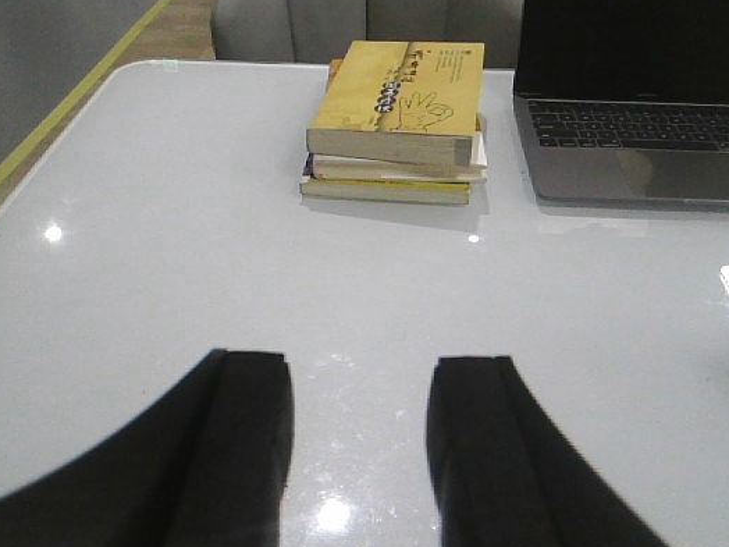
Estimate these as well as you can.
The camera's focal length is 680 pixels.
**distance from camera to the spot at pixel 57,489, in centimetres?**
approx. 7.3 centimetres

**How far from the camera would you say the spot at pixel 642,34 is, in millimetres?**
approx. 728 millimetres

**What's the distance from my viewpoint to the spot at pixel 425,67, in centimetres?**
approx. 68.5 centimetres

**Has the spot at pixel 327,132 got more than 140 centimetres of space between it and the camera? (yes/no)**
no

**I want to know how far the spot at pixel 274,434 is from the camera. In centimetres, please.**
approx. 9.4 centimetres

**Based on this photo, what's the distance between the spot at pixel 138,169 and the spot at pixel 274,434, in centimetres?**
approx. 60.7 centimetres

